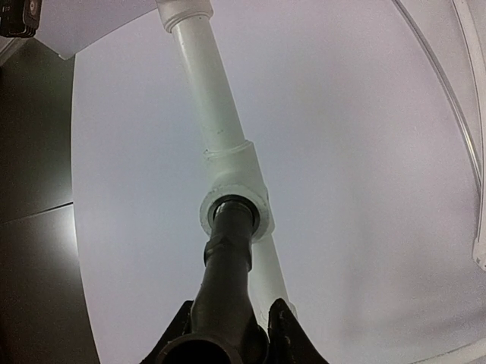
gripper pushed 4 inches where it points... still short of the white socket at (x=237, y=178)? No.
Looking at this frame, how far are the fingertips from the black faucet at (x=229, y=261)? 0.9 inches.
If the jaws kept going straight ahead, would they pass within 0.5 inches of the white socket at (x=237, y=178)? No.
